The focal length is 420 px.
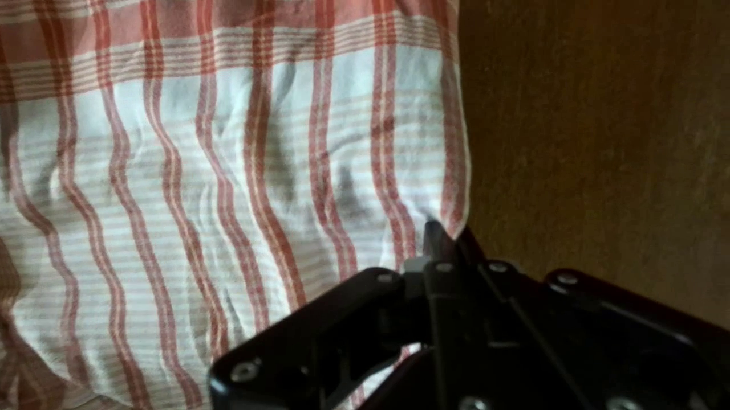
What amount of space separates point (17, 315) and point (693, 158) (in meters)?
0.425

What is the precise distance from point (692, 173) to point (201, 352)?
334 millimetres

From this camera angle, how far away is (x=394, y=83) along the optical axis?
0.577 feet

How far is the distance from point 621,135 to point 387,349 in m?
0.241

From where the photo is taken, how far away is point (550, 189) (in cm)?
27.8

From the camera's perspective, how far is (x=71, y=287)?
0.230 meters

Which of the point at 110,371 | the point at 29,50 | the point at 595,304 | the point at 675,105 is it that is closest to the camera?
the point at 595,304

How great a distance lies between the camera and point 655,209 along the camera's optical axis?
0.288 meters

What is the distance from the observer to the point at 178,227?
0.711 feet

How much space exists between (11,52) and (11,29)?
1.1 centimetres

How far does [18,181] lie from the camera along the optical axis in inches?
8.35

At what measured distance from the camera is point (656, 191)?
0.286 meters

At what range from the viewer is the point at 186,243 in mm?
218

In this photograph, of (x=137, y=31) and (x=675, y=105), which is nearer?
(x=137, y=31)

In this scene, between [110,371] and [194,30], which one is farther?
[110,371]

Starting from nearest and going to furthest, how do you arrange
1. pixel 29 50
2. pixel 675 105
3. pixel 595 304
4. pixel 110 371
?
pixel 595 304 < pixel 29 50 < pixel 110 371 < pixel 675 105

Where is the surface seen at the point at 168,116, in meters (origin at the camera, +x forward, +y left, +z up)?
(0.207, 0.098, 0.045)

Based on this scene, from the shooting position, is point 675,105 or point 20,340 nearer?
point 20,340

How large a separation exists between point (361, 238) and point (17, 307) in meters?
0.193

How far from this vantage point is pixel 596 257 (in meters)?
0.289

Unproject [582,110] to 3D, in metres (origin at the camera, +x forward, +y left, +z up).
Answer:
(0.271, -0.139, 0.062)

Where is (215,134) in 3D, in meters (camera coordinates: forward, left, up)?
(0.203, 0.074, 0.035)

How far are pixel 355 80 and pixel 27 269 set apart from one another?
20.6 cm
